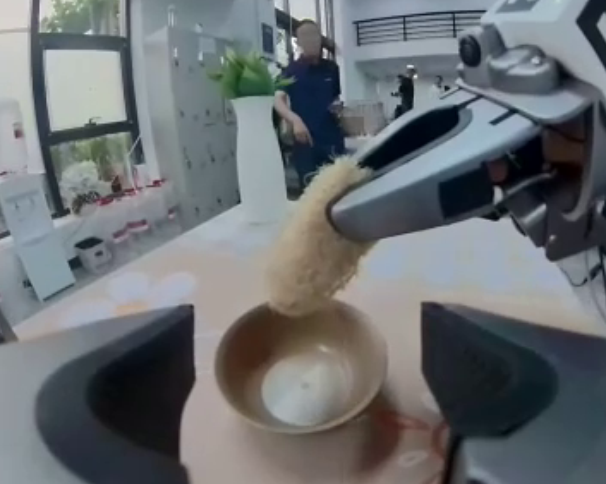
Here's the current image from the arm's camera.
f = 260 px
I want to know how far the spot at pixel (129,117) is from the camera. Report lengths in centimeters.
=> 215.2 centimeters
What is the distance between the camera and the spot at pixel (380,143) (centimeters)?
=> 14.2 centimeters
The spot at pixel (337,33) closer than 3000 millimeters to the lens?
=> nope
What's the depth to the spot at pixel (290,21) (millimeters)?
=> 3861 millimeters
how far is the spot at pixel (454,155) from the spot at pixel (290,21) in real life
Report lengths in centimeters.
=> 565.9 centimeters
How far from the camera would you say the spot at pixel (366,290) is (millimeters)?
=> 300 millimeters
